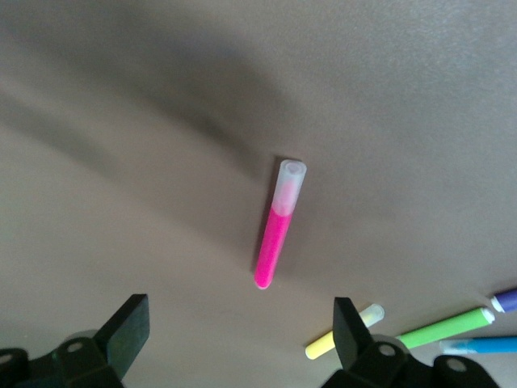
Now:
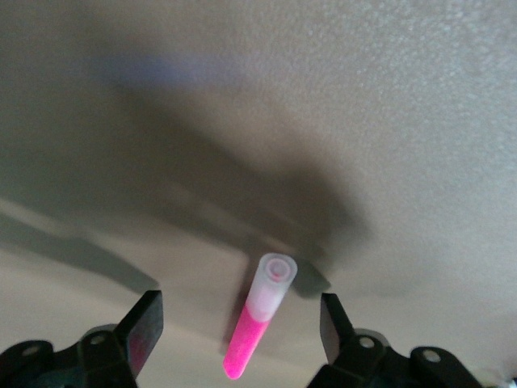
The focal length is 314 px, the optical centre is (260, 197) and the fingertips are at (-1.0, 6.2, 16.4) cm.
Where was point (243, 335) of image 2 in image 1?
[270, 237]
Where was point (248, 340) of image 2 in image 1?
[274, 240]
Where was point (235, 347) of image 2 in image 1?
[264, 251]
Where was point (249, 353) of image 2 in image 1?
[276, 253]
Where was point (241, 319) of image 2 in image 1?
[266, 223]
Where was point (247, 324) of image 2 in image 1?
[271, 223]
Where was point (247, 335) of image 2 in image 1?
[274, 235]
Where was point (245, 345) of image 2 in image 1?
[272, 245]
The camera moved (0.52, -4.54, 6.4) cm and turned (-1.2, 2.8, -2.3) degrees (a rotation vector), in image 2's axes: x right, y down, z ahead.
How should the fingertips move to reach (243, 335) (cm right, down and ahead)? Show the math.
In image 1: (270, 237)
Lens distortion: small
With the camera's turn undone = (270, 237) rotated by (1.2, -2.8, 2.3) degrees = (253, 230)
Disparity in y = 230 - 335 = -105 px
Pixels from centre = 230 - 197 = 33 px
Depth = (focal length × move down - pixels from centre × move ahead) / disparity = (314 × (-4.54) - 33 × 6.4) / (-105) = (-1425.56 - 211.2) / (-105) = -1636.76 / (-105) = 15.6 cm
Right of the camera = (x - centre x) × depth / focal length = (243 - 260) × 15.6 / 314 = -0.8 cm
Down from the camera = (y - centre y) × depth / focal length = (335 - 197) × 15.6 / 314 = 6.9 cm
Offset = (right, down, depth) - fingertips = (-0.8, 6.9, 15.6) - (-1.0, 6.2, 16.4) = (0.2, 0.7, -0.8) cm
Between the fingers? yes
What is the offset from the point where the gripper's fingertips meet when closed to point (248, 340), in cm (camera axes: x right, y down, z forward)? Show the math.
In image 1: (274, 240)
Lens distortion: small
With the camera's turn undone = (274, 240) rotated by (1.2, -2.8, 2.3) degrees = (257, 234)
Disparity in y = 234 - 340 = -106 px
Pixels from centre = 234 - 197 = 37 px
Depth = (focal length × move down - pixels from centre × move ahead) / disparity = (314 × (-4.54) - 37 × 6.4) / (-106) = (-1425.56 - 236.8) / (-106) = -1662.36 / (-106) = 15.7 cm
Right of the camera = (x - centre x) × depth / focal length = (248 - 260) × 15.7 / 314 = -0.6 cm
Down from the camera = (y - centre y) × depth / focal length = (340 - 197) × 15.7 / 314 = 7.1 cm
Offset = (right, down, depth) - fingertips = (-0.6, 7.1, 15.7) - (-1.0, 6.2, 16.4) = (0.4, 0.9, -0.7) cm
Between the fingers? yes
